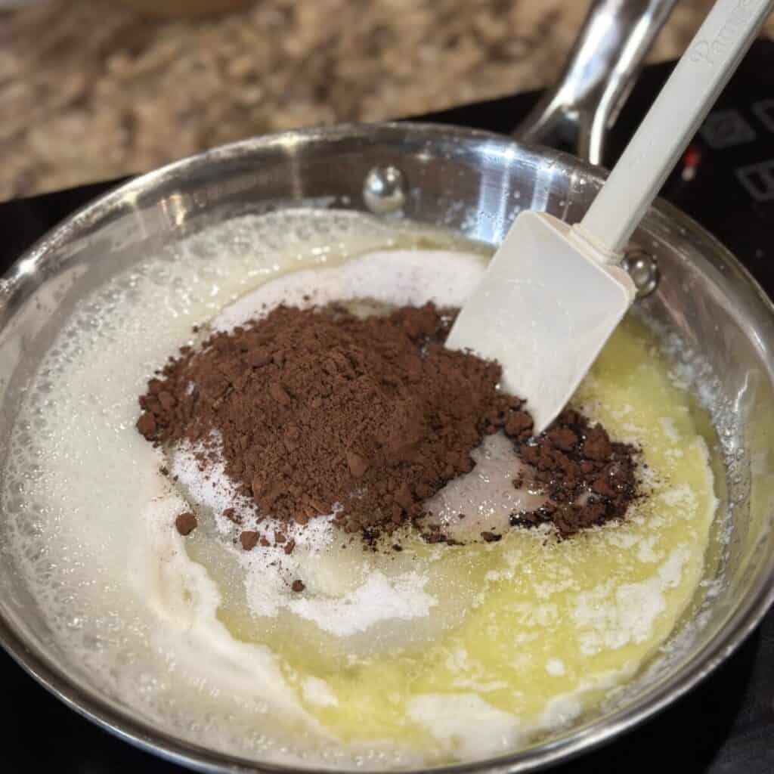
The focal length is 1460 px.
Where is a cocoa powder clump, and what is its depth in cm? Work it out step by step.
Position in the image: (369, 423)
Endpoints: (149, 385), (633, 470)
Span in pixels = √((633 − 149)² + (470 − 385)²) = 491 px
True span ≈ 12.9 cm
Depth = focal length × true span ÷ span in pixels = 1460 × 12.9 ÷ 491 = 38.4 cm
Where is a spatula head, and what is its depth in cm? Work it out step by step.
Position in the image: (543, 312)
Endpoints: (536, 432), (563, 224)
Span in pixels = √((563 − 536)² + (432 − 224)²) = 210 px
True span ≈ 5.7 cm
Depth = focal length × true span ÷ span in pixels = 1460 × 5.7 ÷ 210 = 39.6 cm
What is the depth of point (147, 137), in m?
0.59
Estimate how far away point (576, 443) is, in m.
0.39
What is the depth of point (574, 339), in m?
0.39
